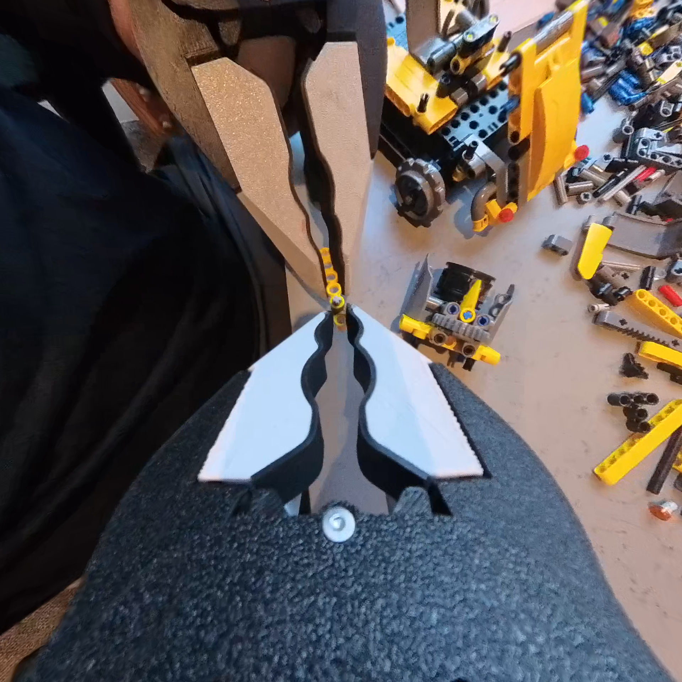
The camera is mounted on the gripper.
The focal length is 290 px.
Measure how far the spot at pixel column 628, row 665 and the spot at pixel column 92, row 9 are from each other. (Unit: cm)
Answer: 30.4 cm.
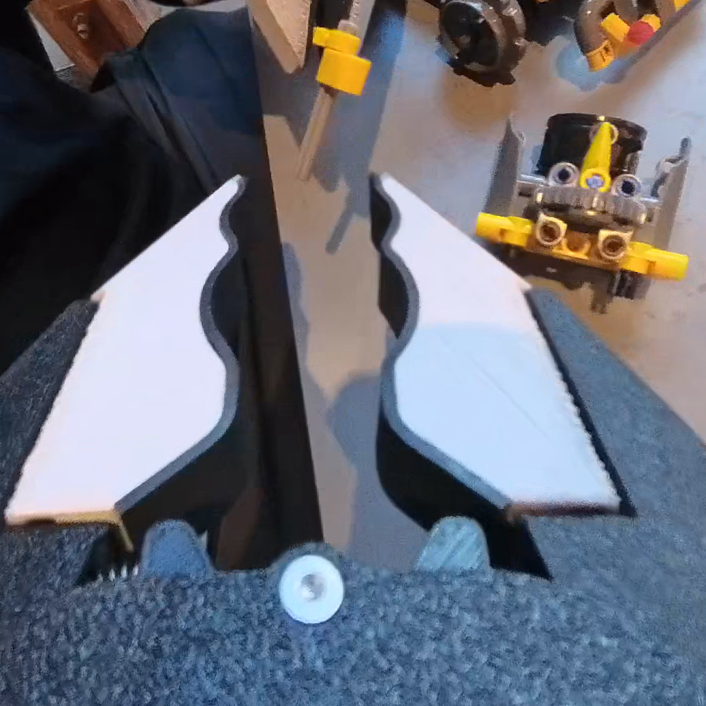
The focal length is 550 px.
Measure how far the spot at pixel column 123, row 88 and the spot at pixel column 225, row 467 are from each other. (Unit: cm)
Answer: 38.2 cm.
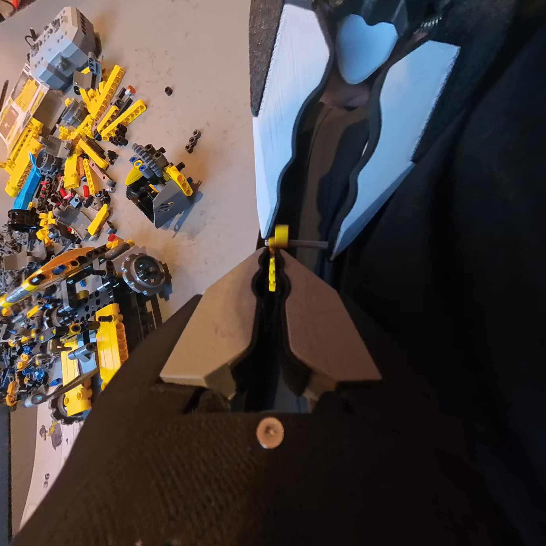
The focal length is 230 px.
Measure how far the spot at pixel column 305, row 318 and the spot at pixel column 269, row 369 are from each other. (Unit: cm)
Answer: 10.3 cm.
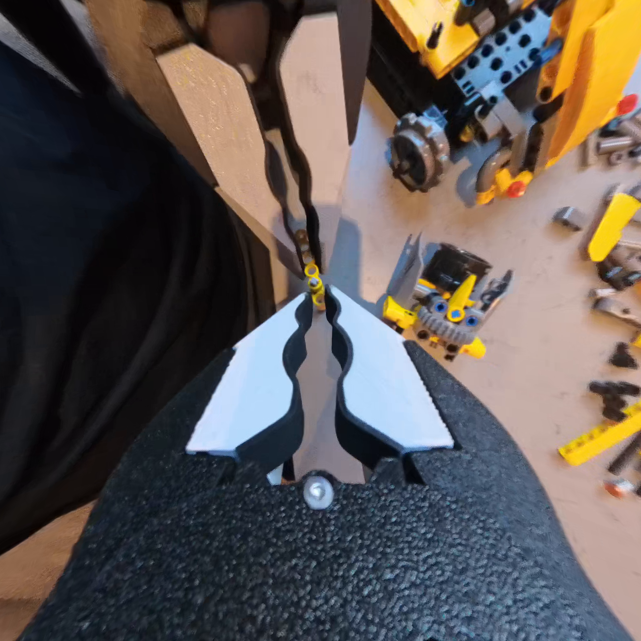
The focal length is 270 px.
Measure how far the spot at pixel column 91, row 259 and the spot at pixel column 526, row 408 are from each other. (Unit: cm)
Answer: 27.5 cm.
